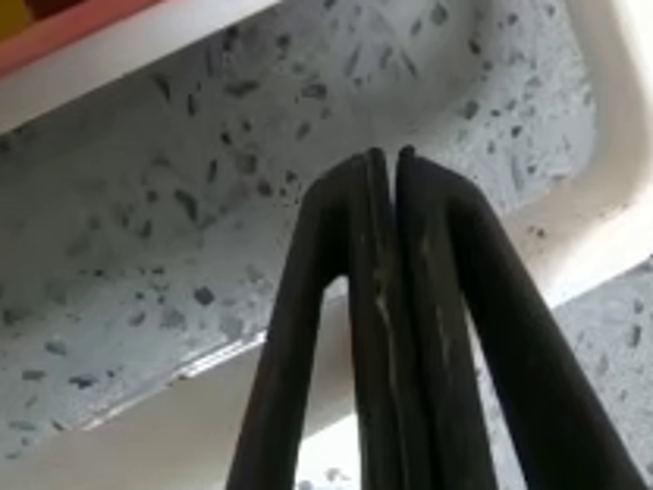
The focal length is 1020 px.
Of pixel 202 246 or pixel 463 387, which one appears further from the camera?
pixel 202 246

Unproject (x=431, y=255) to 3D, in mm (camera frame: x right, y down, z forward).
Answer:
(10, 1, 99)

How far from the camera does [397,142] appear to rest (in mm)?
157

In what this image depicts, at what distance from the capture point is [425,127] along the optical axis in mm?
157

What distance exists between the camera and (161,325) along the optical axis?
0.154 m

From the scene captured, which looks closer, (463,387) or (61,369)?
(463,387)

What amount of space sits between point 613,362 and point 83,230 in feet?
0.303

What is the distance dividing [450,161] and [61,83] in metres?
0.069

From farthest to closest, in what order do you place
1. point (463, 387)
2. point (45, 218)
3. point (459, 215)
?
point (45, 218) > point (459, 215) > point (463, 387)

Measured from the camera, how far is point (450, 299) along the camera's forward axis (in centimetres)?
9.4

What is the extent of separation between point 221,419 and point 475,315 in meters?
0.035

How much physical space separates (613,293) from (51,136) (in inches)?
3.76

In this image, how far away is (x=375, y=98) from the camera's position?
0.507 feet

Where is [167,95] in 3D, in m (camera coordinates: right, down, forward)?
(-0.023, -0.022, 0.146)

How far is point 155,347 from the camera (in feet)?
0.506

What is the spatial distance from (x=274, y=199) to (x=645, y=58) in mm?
57

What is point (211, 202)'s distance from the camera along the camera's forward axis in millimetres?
152

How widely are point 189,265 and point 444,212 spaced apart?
0.057 meters

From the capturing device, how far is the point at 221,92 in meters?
0.148

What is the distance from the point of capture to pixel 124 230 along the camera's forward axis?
14.9 cm

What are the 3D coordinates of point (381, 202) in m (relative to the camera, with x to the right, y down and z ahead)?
(0.006, -0.005, 0.110)

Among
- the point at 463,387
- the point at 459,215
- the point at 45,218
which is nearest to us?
the point at 463,387

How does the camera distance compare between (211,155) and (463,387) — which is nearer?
(463,387)
